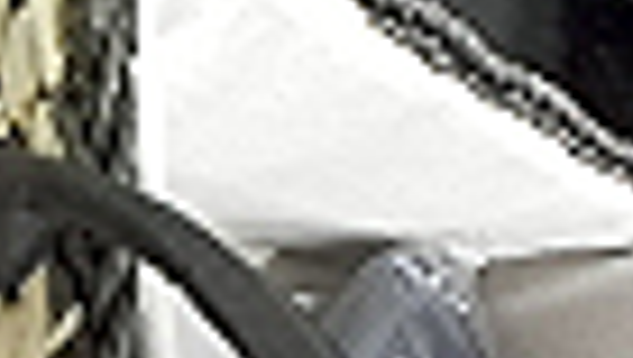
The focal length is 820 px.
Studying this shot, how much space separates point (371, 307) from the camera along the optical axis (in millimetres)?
395

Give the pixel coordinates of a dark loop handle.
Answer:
[215,279]

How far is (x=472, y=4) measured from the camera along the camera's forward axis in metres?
1.809

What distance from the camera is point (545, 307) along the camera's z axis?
0.479m

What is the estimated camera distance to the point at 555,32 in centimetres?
209.6

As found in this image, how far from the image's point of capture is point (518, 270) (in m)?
0.488

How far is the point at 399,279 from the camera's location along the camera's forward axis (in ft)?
1.341

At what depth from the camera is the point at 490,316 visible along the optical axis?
1.607 feet
